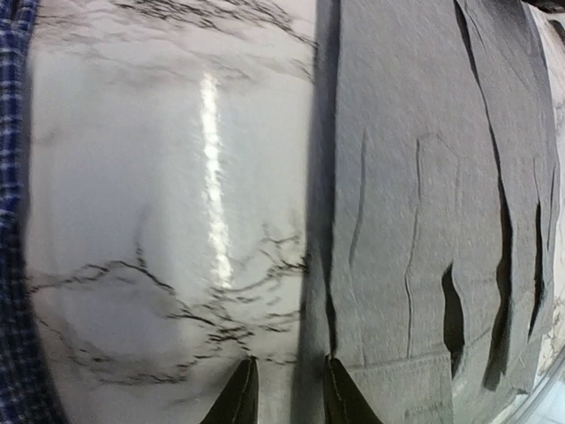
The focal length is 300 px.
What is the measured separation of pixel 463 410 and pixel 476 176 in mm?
149

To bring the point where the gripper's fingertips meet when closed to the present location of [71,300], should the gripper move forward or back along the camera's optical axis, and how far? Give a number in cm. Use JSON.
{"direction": "back", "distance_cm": 2.0}

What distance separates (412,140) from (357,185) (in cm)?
3.5

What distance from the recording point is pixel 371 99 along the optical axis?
0.111 metres

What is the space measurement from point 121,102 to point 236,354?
0.297 ft

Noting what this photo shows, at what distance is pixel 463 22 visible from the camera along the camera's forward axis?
0.451 ft

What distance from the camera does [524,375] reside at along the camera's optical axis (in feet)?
0.612

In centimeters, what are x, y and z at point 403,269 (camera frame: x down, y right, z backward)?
(2.2, 4.8, -11.6)

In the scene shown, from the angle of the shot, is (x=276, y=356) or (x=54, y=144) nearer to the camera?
(x=54, y=144)

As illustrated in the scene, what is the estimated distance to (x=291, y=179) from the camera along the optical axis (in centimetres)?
10.1

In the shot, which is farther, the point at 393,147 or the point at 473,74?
the point at 473,74

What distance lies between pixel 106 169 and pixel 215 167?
0.035m

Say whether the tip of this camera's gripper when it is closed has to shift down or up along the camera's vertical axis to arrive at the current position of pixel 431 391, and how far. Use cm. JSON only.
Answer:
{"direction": "down", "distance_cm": 4.0}

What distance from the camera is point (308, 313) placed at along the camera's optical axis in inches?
4.09

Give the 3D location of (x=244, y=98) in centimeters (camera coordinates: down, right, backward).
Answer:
(-4.0, -1.5, -9.4)

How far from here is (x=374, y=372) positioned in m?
0.115

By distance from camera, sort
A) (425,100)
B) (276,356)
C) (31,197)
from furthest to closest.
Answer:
(425,100) → (276,356) → (31,197)

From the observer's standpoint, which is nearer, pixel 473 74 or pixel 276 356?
pixel 276 356

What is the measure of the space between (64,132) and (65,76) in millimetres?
20

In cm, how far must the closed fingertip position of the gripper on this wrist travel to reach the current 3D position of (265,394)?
1.6

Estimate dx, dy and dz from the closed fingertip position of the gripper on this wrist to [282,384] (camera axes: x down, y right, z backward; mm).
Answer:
(9, -3, -7)

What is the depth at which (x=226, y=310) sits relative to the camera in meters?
0.092

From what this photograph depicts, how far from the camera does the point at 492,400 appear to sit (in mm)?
161

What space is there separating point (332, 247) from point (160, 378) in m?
0.076

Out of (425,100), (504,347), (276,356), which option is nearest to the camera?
(276,356)

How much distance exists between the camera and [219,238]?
0.300 feet

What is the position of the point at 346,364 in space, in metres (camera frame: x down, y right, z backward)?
(0.059, 0.024, -0.110)
